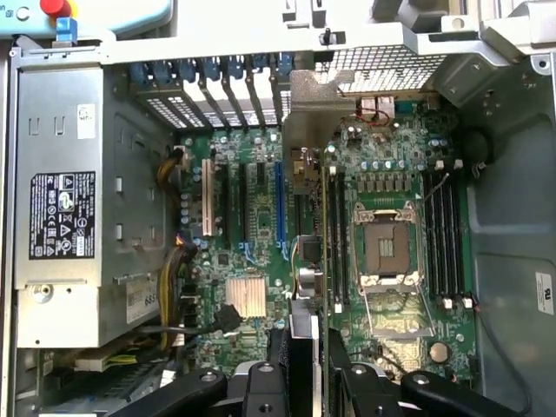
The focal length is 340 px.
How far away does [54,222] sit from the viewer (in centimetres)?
24.9

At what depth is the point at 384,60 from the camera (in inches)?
11.01

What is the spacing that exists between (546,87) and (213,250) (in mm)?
330

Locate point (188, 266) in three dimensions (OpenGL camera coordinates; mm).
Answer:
(-94, -57, -361)

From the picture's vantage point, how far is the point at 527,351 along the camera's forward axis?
281mm

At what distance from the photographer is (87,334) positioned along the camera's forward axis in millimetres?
244

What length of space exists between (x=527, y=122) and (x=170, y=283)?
324 millimetres

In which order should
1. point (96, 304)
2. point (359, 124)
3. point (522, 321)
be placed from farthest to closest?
point (359, 124)
point (522, 321)
point (96, 304)

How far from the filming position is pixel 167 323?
0.308 meters

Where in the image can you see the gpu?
(306, 261)

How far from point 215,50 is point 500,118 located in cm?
25.7

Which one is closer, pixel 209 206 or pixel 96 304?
pixel 96 304

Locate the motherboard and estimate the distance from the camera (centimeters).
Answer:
(253, 252), 38.6 centimeters

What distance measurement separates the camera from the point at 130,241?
29.3 centimetres

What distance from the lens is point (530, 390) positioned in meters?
0.278

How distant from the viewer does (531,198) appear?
265 mm

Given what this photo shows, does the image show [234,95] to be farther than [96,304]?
Yes

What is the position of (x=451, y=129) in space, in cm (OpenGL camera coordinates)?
(19.7, 9.4, -38.3)

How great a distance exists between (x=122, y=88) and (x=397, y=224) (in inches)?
11.92
